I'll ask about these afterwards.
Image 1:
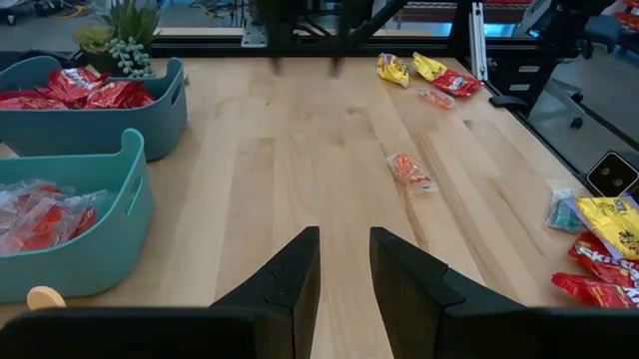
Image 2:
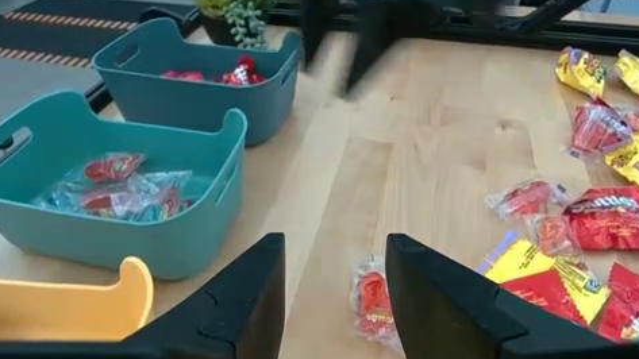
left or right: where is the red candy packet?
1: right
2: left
1
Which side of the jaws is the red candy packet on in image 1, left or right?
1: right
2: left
1
